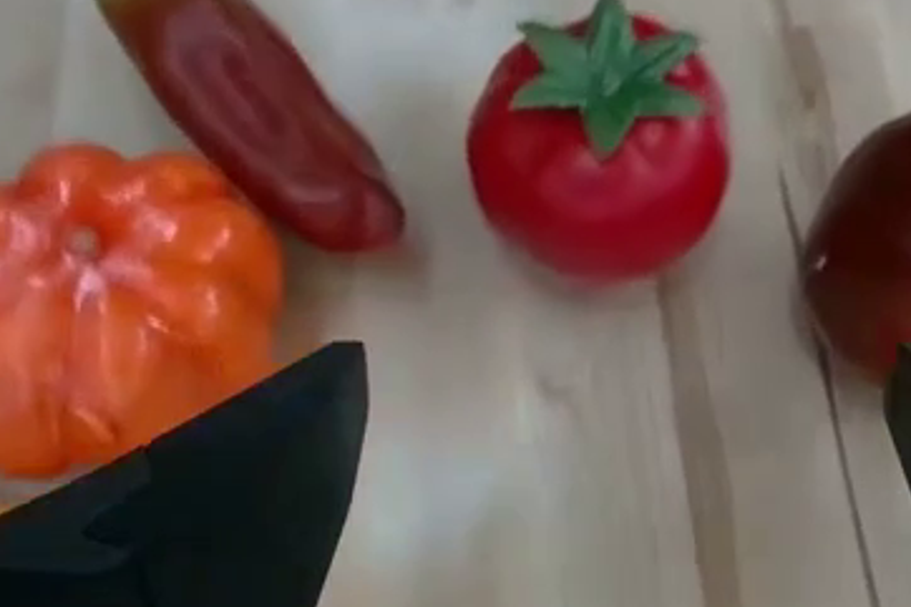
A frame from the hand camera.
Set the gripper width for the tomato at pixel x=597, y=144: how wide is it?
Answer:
2.5 inches.
